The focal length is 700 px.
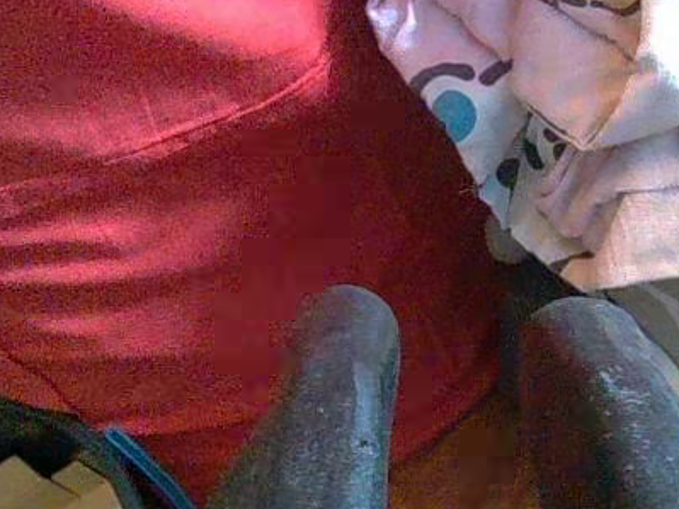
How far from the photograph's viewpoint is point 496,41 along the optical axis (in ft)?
1.123

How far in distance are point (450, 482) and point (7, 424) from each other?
0.390 m

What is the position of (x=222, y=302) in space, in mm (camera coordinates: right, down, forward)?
(-72, 30, 431)

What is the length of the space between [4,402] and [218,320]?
167 millimetres

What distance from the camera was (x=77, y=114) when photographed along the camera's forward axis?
29.4 centimetres

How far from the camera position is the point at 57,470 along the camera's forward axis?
52.7 centimetres

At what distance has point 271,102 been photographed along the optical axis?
362mm

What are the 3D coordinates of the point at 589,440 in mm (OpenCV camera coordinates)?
(26, 19, 68)

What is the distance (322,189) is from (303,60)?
0.288 feet

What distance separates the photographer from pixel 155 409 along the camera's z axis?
0.459 metres

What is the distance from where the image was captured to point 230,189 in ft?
1.254

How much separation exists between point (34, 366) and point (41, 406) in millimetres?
49

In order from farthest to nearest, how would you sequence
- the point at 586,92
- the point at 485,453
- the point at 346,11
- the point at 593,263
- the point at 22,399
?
the point at 485,453 > the point at 22,399 > the point at 346,11 > the point at 593,263 > the point at 586,92

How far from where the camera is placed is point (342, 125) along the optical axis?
16.12 inches

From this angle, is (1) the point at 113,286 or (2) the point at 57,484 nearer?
(1) the point at 113,286

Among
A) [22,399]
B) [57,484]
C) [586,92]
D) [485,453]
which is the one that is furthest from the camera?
[485,453]

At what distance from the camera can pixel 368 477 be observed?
0.062 metres

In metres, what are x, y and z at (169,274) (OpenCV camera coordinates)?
(-0.095, 0.012, 0.394)

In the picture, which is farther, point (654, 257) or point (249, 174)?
point (249, 174)

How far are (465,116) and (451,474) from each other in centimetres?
42.9

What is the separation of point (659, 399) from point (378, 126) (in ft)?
1.222

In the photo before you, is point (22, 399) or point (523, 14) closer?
point (523, 14)

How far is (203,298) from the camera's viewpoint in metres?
0.420
